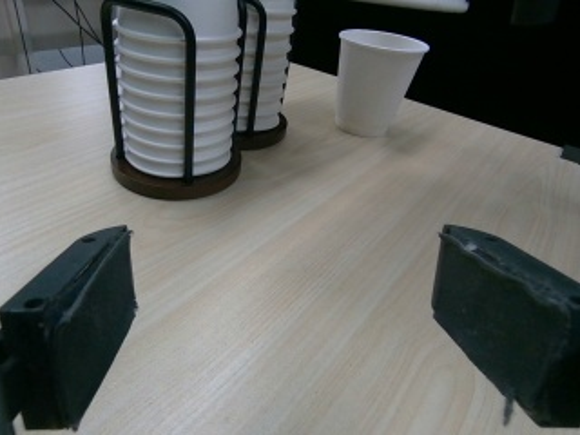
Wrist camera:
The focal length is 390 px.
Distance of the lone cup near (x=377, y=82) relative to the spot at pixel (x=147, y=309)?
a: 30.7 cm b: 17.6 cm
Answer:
a
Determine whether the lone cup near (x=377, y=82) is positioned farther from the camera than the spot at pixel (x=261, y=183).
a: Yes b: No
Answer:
a
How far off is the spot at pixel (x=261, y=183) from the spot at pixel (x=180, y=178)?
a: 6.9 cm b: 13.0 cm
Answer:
a
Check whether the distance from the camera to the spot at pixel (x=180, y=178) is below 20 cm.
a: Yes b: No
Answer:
b
